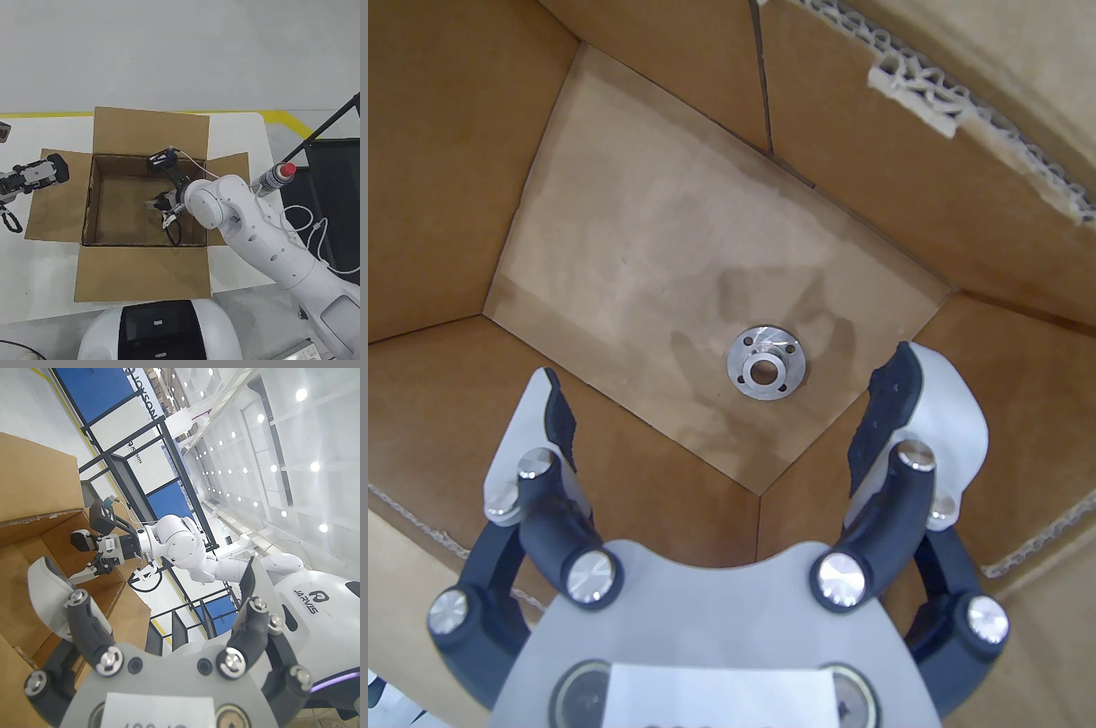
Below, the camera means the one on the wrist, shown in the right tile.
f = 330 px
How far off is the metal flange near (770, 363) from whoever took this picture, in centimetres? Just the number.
23.7

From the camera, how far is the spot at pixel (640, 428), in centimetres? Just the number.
27.3

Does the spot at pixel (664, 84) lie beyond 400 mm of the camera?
No.

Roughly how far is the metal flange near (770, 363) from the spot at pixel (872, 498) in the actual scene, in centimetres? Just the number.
16.8

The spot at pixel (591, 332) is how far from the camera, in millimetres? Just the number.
258

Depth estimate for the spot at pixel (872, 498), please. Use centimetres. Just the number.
7.2

